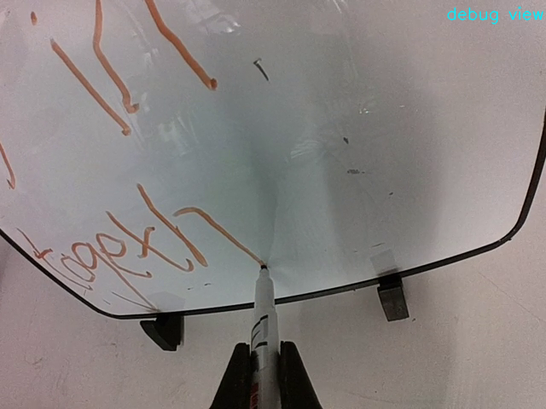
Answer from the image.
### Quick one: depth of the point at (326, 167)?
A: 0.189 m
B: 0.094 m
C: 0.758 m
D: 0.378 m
B

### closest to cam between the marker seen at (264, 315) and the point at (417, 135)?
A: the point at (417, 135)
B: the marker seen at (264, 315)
A

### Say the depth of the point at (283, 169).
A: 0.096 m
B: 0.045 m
A

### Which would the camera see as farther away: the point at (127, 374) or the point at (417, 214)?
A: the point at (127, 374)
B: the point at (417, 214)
A

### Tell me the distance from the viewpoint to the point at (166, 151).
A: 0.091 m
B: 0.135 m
A

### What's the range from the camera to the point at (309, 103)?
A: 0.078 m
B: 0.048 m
A

